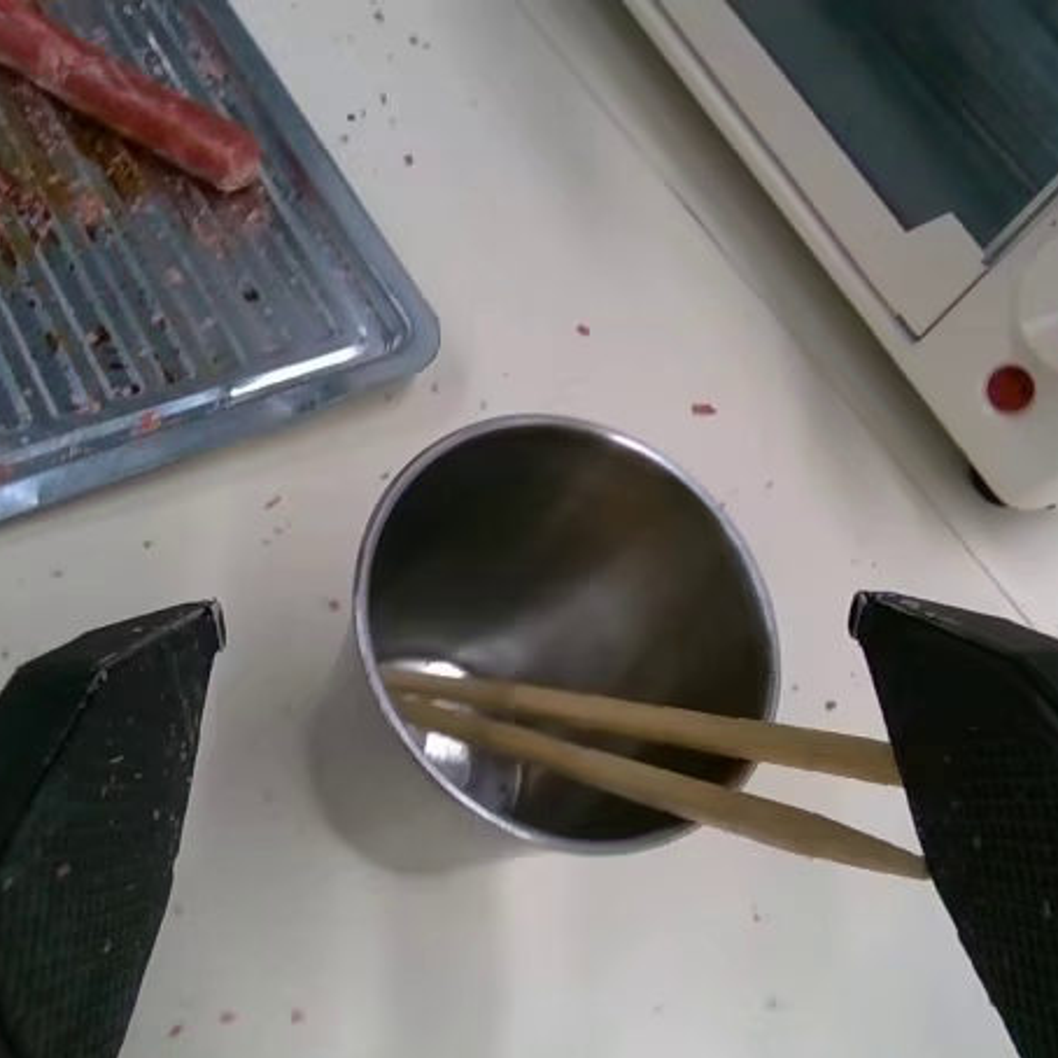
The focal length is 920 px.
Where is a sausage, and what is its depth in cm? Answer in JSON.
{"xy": [185, 133], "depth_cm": 24.7}
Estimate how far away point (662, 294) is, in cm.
30.2
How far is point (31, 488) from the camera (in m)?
0.204
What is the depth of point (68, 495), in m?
0.205
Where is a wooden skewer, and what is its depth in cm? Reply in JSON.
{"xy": [718, 739], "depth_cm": 14.3}
